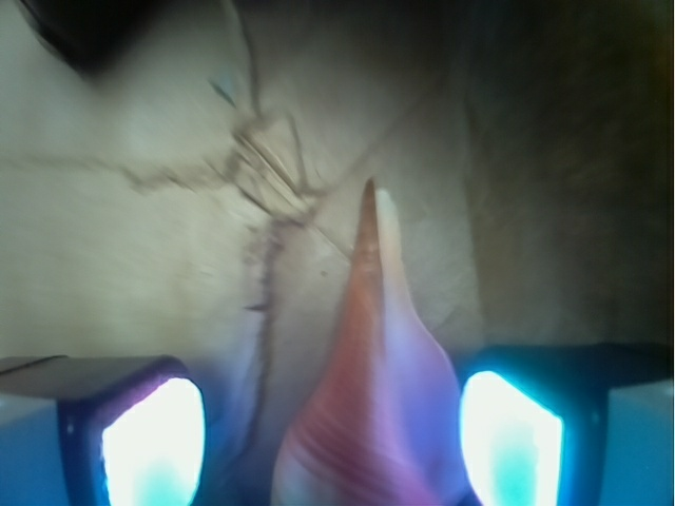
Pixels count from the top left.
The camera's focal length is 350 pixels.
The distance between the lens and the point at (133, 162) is 8cm.
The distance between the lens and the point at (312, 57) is 9cm.
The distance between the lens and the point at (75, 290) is 8cm.
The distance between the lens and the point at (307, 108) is 9cm.
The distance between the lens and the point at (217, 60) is 9cm.
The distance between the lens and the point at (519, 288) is 8cm.
